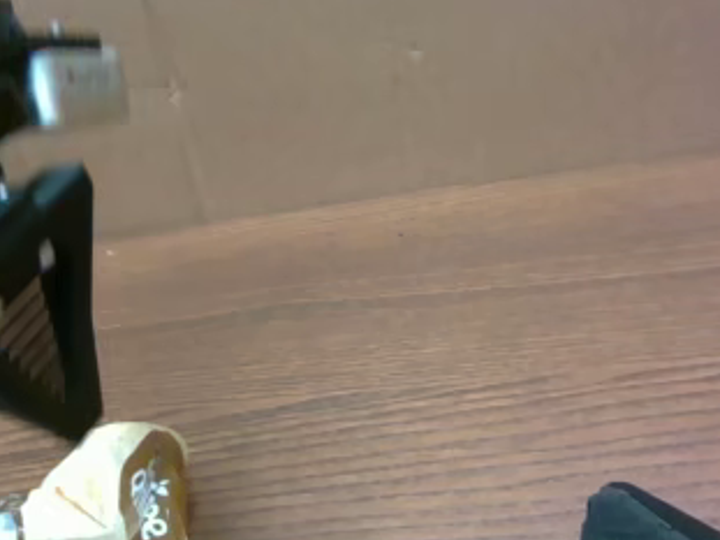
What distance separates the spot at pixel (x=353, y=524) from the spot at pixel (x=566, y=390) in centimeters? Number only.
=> 13.0
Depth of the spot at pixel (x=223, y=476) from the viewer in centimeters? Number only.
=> 36.7
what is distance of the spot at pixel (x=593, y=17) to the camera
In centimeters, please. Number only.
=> 56.2
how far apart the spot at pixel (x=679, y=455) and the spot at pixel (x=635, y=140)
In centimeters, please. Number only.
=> 31.9
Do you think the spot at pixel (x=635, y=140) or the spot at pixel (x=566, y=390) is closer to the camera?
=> spot at pixel (x=566, y=390)
